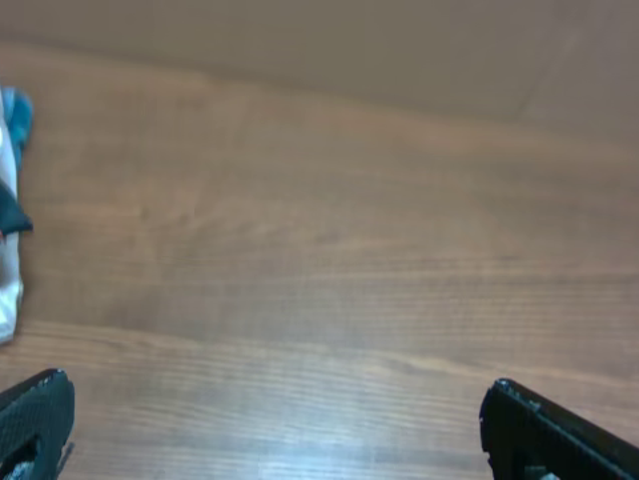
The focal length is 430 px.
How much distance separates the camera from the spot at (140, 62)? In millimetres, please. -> 534 mm
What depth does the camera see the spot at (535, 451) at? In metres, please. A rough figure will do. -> 0.08 m
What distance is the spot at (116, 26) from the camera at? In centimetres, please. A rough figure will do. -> 50 cm
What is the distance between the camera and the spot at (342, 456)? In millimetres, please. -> 289 mm
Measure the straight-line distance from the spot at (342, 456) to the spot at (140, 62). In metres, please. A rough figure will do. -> 0.51 m
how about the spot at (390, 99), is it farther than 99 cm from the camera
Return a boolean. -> false
